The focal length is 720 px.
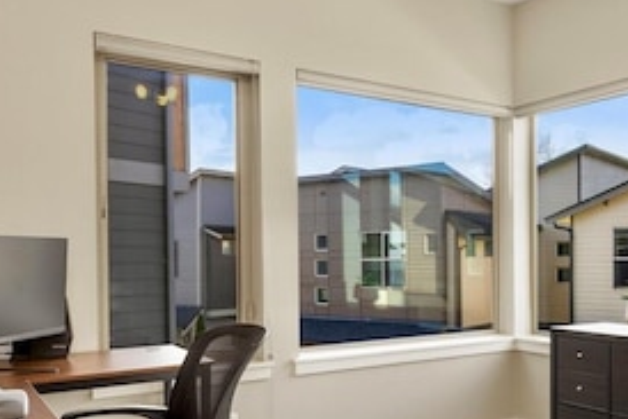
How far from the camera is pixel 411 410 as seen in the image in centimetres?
428

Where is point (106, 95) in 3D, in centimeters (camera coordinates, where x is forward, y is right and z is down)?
(374, -94, -53)

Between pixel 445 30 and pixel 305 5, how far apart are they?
0.97 metres

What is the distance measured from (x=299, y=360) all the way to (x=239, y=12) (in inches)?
73.0

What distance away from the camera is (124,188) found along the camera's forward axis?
3796 mm

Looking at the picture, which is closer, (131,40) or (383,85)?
(131,40)

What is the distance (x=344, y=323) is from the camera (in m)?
4.31

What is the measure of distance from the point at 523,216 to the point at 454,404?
4.52 feet

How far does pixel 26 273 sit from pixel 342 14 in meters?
2.22

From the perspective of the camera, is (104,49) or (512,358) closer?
(104,49)

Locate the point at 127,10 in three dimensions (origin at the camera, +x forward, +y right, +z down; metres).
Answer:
(3.69, -0.83, -0.91)

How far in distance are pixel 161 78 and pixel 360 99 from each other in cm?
116

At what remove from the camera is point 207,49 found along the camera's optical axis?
3853 mm

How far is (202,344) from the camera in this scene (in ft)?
8.12

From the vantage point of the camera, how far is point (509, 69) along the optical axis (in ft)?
15.8

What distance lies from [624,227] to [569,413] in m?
1.21

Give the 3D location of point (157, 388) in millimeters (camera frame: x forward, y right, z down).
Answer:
(3597, -720, 861)

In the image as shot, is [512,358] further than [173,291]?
Yes

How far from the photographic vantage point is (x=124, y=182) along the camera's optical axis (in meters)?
3.80

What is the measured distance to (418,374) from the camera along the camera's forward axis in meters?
4.32

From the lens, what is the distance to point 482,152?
15.9 ft
